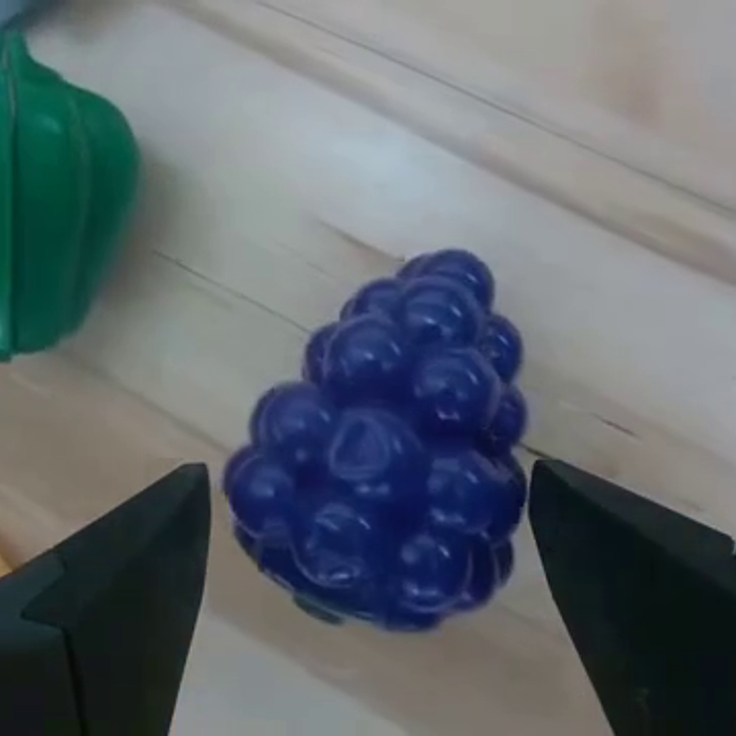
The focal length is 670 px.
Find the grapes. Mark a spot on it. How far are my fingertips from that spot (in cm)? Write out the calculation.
Where the fingertips would meet: pixel (373, 483), depth: about 10.9 cm
Grapes: pixel (387, 491), depth: about 8.6 cm
Forward = object depth - fingertip depth = 8.6 - 10.9 = -2.3 cm
Right of the fingertips: about 0.0 cm
Down from the fingertips: about -0.3 cm
Straight-line distance = sqrt(forward^2 + right^2 + down^2) = sqrt((-2.3)^2 + 0.0^2 + (-0.3)^2) = 2.3 cm
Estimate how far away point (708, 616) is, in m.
0.065
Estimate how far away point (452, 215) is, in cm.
13.5
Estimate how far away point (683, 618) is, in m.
0.069
